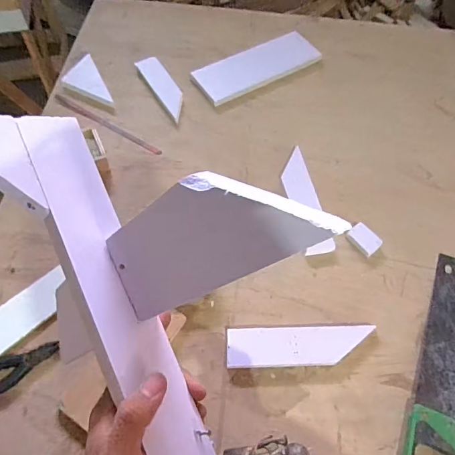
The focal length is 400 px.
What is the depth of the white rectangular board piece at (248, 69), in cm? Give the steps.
Edge pixels: (201, 90), (311, 44)
Actual size ≈ 30.3 cm
Size in pixels = sqrt((311 - 201)^2 + (90 - 44)^2) = 119 px
Distance = focal length * actual size / size in pixels = 400 * 30.3 / 119 = 101.8 cm
